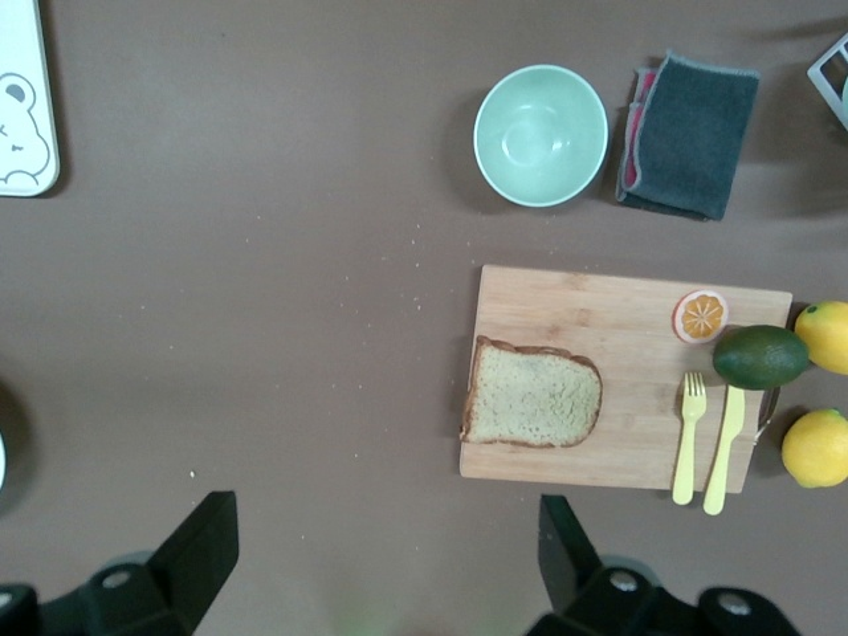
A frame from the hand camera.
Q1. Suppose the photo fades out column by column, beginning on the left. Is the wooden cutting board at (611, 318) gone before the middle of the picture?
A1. no

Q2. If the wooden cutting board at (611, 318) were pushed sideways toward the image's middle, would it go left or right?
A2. left

